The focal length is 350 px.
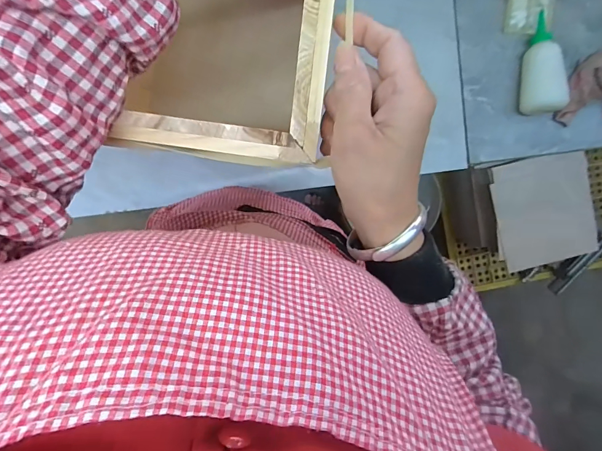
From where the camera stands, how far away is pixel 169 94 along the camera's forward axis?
0.445 meters

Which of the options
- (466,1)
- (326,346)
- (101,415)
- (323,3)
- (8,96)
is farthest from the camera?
(466,1)

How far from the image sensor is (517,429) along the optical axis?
0.808 ft

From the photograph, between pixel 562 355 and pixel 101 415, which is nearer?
pixel 101 415

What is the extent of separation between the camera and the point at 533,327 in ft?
4.088

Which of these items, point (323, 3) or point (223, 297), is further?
point (323, 3)

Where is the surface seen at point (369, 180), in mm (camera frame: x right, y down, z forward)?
(41, -26, 208)

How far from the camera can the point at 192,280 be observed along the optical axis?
0.156 metres

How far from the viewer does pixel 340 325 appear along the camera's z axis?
162 millimetres

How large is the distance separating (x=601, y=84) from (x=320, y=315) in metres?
0.656

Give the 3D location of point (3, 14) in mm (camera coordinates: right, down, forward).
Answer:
(-137, -98, 170)

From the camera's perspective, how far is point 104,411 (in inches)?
4.30

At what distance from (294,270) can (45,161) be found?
0.488ft

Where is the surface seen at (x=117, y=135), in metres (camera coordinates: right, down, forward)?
(-0.119, -0.059, 0.237)

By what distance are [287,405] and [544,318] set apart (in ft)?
4.656

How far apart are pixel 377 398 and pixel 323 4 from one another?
225 mm

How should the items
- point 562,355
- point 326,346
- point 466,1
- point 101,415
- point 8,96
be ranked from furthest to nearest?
point 562,355 → point 466,1 → point 8,96 → point 326,346 → point 101,415

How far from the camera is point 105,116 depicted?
218mm

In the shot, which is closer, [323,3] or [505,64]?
[323,3]

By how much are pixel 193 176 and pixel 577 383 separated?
1.409 m

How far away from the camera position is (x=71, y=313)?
13.7cm

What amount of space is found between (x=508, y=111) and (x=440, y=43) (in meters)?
0.161

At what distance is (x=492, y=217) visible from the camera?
0.719m
